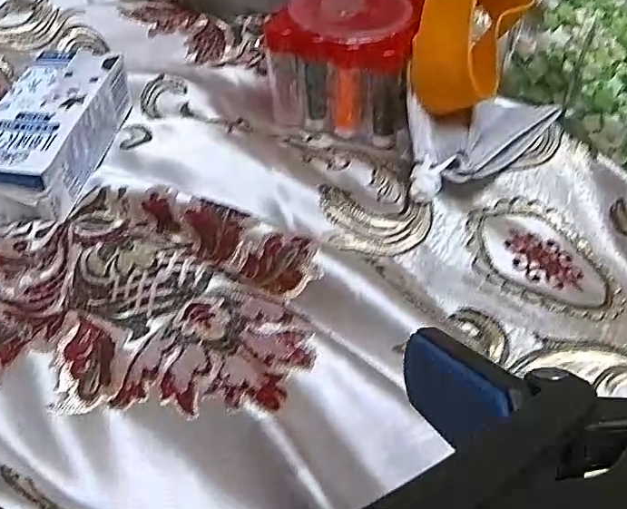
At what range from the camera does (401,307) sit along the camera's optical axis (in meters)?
0.255

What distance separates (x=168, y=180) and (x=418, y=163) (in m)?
0.123

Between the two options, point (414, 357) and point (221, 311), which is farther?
point (221, 311)

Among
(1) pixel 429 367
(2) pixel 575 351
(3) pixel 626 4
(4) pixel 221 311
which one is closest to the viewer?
(1) pixel 429 367

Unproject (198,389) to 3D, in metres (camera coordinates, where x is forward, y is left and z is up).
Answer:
(0.209, 0.035, -0.043)

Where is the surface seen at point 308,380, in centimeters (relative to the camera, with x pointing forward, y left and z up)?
(21.3, 0.1, -4.0)

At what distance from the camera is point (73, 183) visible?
1.018 ft

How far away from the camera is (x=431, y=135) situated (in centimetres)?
33.8

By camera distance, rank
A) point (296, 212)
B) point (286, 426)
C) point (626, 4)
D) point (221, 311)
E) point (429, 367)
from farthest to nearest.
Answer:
point (626, 4) → point (296, 212) → point (221, 311) → point (286, 426) → point (429, 367)

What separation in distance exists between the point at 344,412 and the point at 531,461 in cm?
13.0

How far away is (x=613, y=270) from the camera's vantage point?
305 millimetres

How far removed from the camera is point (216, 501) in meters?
0.190

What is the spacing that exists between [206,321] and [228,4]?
0.287 metres

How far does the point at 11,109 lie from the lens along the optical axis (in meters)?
0.321

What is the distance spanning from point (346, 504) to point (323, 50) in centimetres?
24.0

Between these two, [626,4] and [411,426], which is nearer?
[411,426]

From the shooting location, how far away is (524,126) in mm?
354

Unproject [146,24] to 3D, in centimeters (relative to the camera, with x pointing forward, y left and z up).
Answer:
(40.8, 10.5, 14.7)

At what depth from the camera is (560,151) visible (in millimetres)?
349

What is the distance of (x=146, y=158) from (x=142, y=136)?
0.97 inches

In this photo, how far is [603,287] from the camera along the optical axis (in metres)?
0.295

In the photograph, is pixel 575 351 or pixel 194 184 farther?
pixel 194 184

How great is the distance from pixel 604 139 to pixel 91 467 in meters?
0.298
